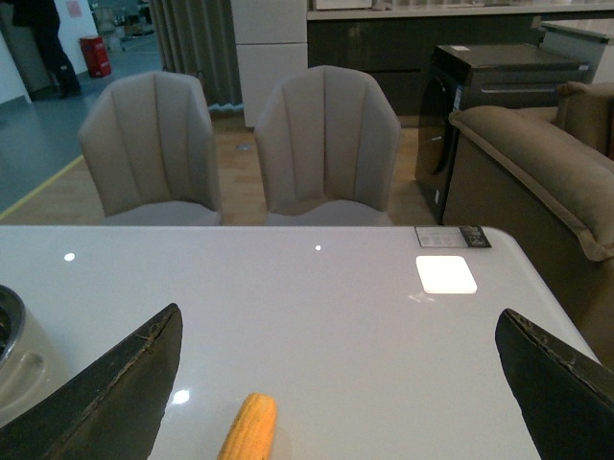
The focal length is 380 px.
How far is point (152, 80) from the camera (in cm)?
117.8
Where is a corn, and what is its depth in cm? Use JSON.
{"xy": [249, 428], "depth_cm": 37.9}
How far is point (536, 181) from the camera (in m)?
1.158
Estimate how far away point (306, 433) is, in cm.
42.6
